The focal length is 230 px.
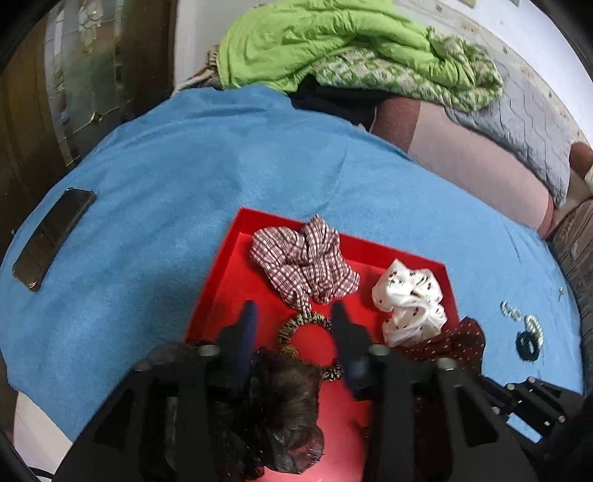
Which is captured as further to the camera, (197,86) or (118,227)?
(197,86)

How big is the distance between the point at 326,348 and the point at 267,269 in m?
0.079

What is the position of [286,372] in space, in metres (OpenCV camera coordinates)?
(-0.005, 0.074, 0.122)

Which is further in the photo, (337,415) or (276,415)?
(337,415)

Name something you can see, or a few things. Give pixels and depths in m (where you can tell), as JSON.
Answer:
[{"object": "blue bedspread", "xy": [185, 178], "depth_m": 0.265}, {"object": "dark phone", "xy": [51, 237]}]

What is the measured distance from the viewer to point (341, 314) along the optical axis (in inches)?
4.11

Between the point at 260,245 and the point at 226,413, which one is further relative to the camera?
the point at 260,245

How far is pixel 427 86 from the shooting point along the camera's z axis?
0.396 m

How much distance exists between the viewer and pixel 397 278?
188 mm

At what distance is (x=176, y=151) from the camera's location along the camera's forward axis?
0.968 ft

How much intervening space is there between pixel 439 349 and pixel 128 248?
0.943ft

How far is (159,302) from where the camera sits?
0.162 meters

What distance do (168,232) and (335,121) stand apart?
18.21 inches

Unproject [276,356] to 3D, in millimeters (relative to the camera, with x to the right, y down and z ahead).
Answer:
(-12, 69, 132)

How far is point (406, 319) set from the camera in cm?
16.4

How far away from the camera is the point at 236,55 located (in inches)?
17.54

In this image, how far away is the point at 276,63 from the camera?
43.3 centimetres

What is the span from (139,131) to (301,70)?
433mm
